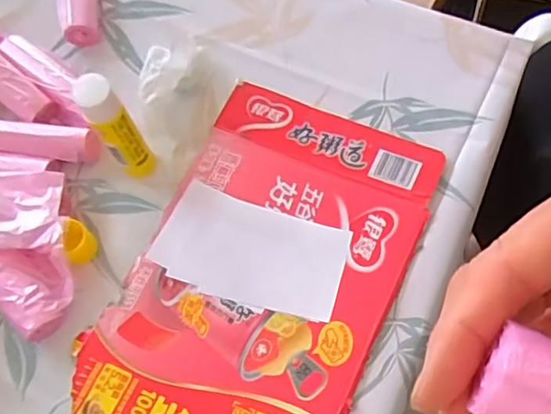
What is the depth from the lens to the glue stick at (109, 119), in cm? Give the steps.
Edge pixels: (80, 76), (146, 176)
True size across the line of sight ≈ 9.3 cm
Apparent size = √((146 − 80)² + (176 − 76)²) = 120 px
Focal length ≈ 600 px
Depth = focal length × true size / apparent size = 600 × 9.3 / 120 = 46.5 cm
